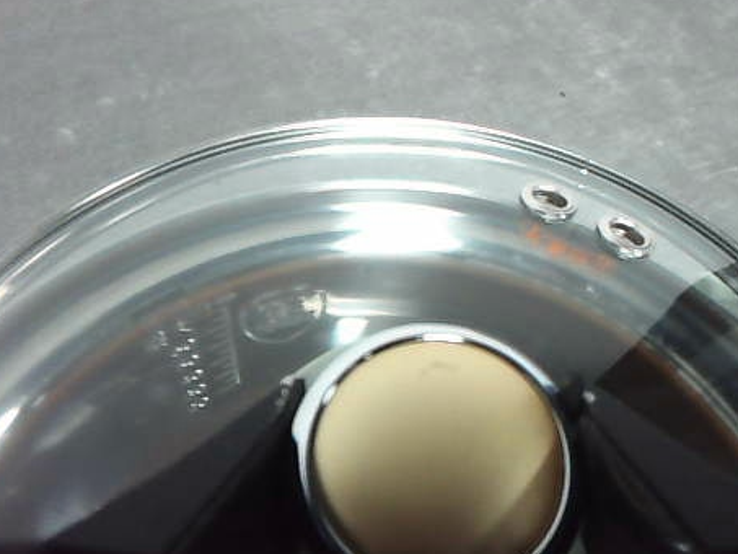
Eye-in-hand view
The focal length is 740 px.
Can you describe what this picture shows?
A clear glass pot lid with a beige, silver-rimmed knob and two metal-ringed holes lies on a grey surface, with dark shapes along the bottom of the view.
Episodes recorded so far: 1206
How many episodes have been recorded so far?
So far, 1206 episodes have been recorded.
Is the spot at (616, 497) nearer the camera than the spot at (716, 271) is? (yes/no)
Yes
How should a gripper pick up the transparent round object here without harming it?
Grip it firmly by the knob in its middle and lift it gently, since glass can crack if knocked.
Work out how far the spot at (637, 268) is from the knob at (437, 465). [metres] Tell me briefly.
Roughly 0.096 m.
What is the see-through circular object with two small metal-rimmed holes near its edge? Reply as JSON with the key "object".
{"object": "glass lid"}
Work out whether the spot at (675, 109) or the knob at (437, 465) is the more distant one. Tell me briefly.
The spot at (675, 109) is farther.
